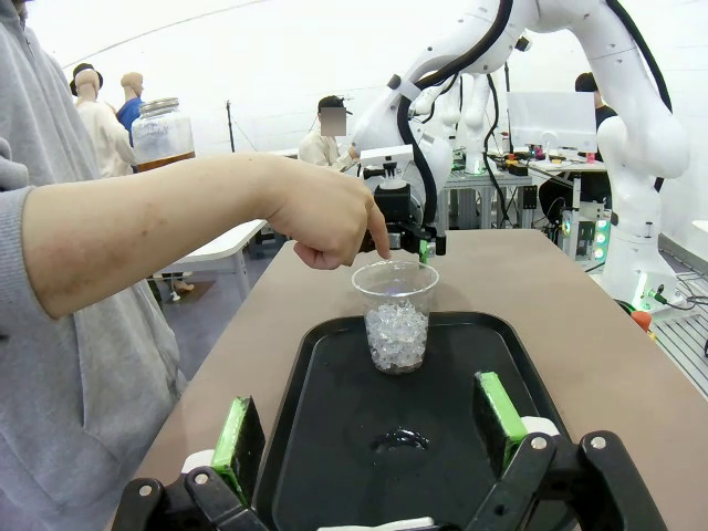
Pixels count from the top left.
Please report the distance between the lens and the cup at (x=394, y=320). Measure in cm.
Around 39.8 cm
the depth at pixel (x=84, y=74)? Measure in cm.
Around 175.5 cm
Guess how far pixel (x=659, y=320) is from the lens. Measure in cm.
Around 64.6 cm
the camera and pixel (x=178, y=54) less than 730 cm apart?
Yes
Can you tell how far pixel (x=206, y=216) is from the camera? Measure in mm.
Around 259 mm
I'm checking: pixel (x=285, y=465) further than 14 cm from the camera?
Yes
